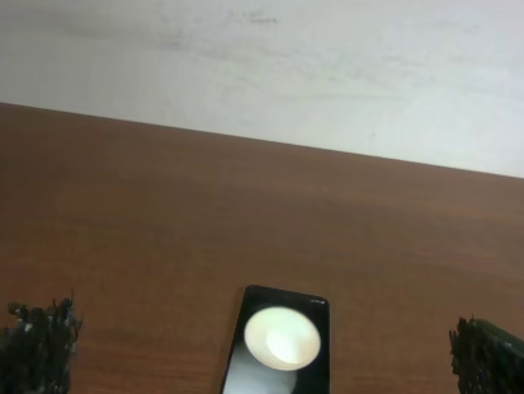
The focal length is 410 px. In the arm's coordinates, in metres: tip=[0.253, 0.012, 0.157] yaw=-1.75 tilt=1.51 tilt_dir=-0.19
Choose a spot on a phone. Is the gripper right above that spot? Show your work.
Phone: pixel (275, 387)
Spot straight below the gripper: below the picture
Error right in the picture ≈ 0.023 m
Error up in the picture ≈ 0.105 m
Picture right, in the arm's axes = (cos(yaw), sin(yaw)) = (cos(-1.75), sin(-1.75)) = (-0.178, -0.984)
Picture up, in the arm's axes = (-sin(yaw), cos(yaw)) = (0.984, -0.178)
Move = error right × picture right + error up × picture up = 0.023 × (-0.178, -0.984) + 0.105 × (0.984, -0.178) = (0.099, -0.041) m
New position = tip + move = (0.253, 0.012) + (0.099, -0.041) = (0.352, -0.029) m
Distance to move = √(0.099² + (-0.041)²) = 0.107 m
Lined up (within 0.02 m)? 0.107 ≥ 0.02, so no
